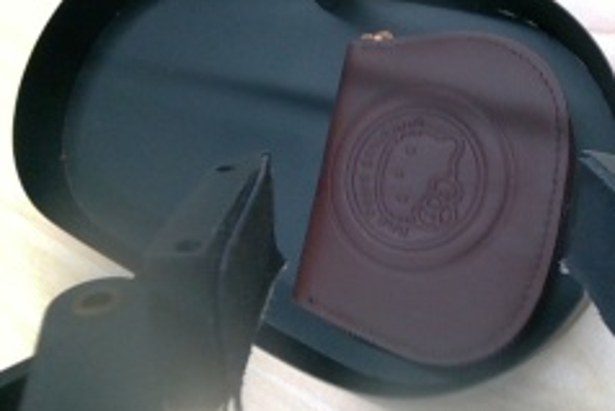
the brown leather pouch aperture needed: 8.1 centimetres
